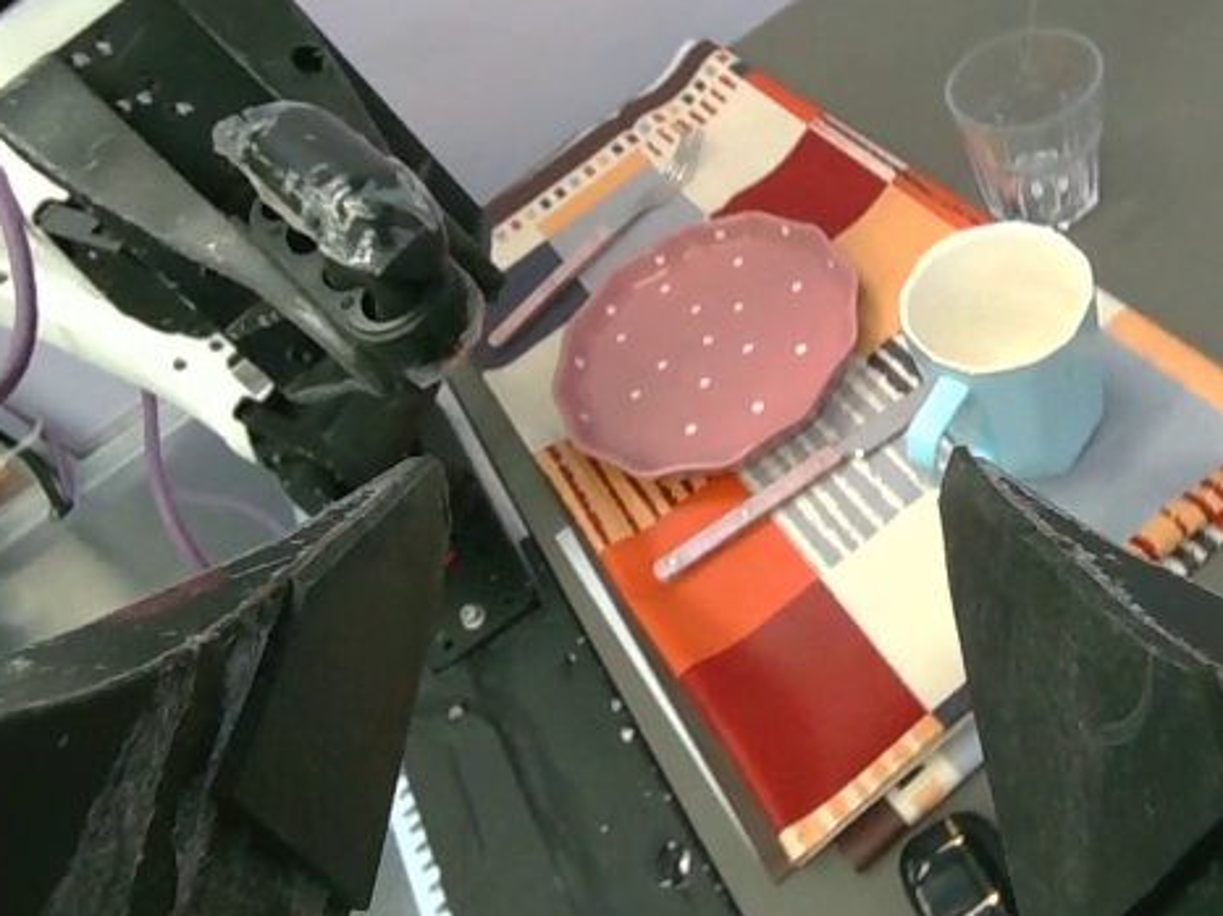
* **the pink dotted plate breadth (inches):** 7.6
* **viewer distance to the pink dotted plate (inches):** 24.7
